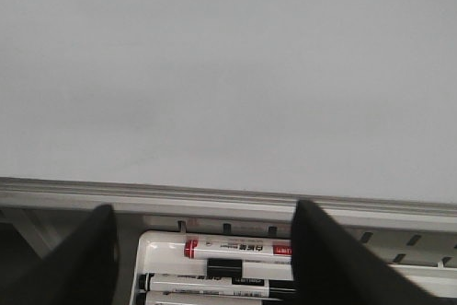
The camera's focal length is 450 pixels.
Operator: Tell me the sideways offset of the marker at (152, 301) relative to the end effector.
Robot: 45 millimetres left.
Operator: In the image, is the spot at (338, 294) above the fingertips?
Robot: No.
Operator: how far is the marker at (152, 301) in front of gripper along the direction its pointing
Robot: It's 205 millimetres.
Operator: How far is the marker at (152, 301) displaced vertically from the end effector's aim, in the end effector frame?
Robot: Shift 214 millimetres down to line up.
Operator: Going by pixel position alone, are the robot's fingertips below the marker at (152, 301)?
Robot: No.
